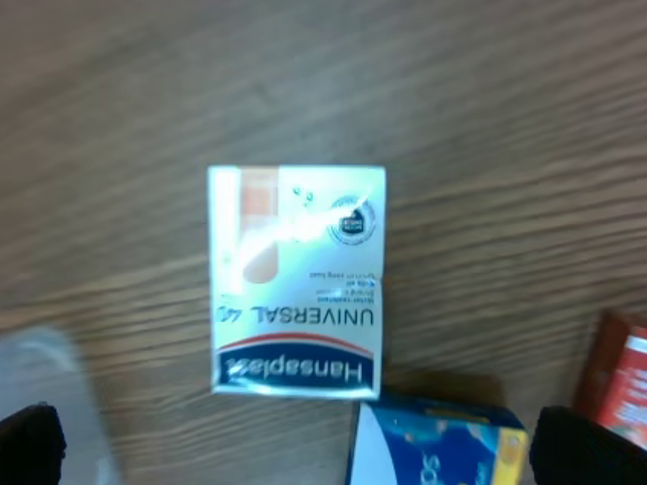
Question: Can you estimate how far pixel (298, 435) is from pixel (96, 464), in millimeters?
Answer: The distance separating pixel (96, 464) and pixel (298, 435) is roughly 120 millimeters.

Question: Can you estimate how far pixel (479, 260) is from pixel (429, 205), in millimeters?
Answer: The distance separating pixel (429, 205) and pixel (479, 260) is roughly 39 millimeters.

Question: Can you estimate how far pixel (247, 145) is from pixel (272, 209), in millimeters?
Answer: The distance separating pixel (272, 209) and pixel (247, 145) is roughly 52 millimeters.

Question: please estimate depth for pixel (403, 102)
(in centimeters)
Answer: From where the picture was taken, pixel (403, 102) is about 25.5 centimeters away.

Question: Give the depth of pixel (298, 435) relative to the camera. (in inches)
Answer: Relative to the camera, pixel (298, 435) sits at a depth of 10.7 inches.

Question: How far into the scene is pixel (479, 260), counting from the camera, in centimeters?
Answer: Pixel (479, 260) lies at roughly 26.2 centimeters from the camera.

